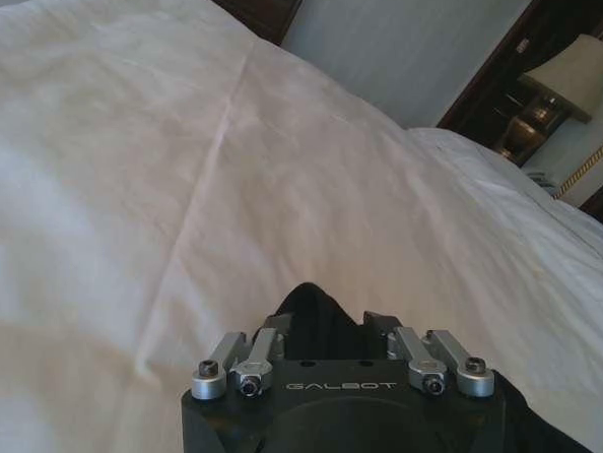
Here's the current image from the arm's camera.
Question: How far is the surface at 565,185 from where the picture was taken?
Answer: It's 211.2 cm away.

Question: Estimate the camera's range to the surface at 200,31.
Answer: Maybe 83.1 cm.

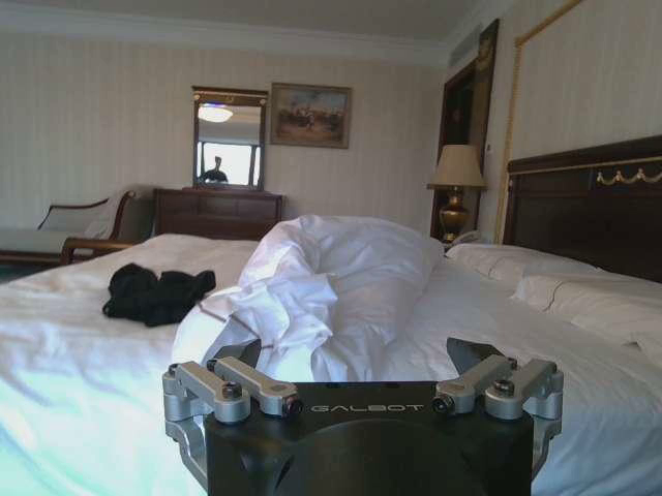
Question: How far is the surface at 645,95 from where the picture was taken?
Answer: It's 160.1 cm away.

Question: Estimate the camera's range to the surface at 112,235.
Answer: Maybe 343.5 cm.

